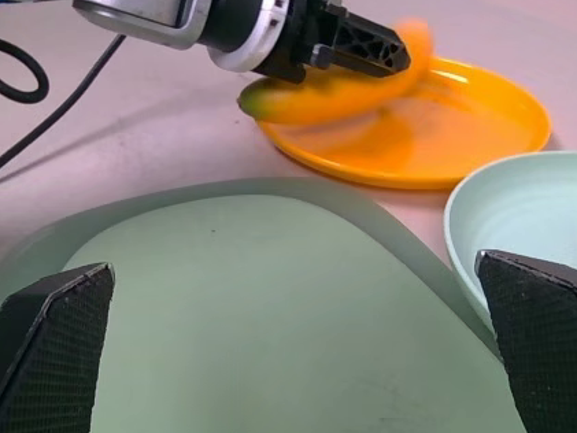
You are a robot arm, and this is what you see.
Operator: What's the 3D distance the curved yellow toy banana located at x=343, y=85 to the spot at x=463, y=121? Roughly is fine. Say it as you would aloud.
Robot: twelve centimetres
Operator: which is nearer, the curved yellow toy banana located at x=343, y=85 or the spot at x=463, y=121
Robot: the curved yellow toy banana located at x=343, y=85
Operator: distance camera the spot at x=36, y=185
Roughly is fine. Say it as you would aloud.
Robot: thirty-three centimetres
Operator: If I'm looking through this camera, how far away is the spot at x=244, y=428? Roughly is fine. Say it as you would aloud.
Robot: twenty centimetres
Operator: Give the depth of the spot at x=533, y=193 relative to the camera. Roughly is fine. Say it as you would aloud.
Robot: thirty-two centimetres
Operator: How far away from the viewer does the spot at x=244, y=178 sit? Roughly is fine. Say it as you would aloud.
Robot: thirty-four centimetres
